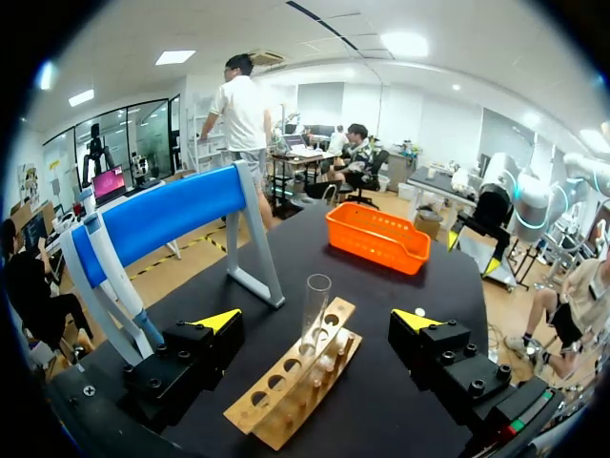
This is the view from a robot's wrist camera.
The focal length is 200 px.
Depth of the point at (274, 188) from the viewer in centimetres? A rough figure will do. Its depth is about 264 centimetres.
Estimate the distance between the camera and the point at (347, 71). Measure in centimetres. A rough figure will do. Roughly 329 centimetres from the viewpoint.
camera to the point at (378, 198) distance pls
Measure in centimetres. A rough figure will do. The camera is 325 centimetres from the point at (378, 198).
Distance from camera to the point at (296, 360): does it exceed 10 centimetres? yes
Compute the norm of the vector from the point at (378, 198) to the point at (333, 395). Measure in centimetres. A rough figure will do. Around 332 centimetres.
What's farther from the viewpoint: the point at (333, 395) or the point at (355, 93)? the point at (355, 93)
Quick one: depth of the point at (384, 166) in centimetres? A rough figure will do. Roughly 362 centimetres from the viewpoint.
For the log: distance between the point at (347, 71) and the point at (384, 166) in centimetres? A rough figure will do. 239 centimetres
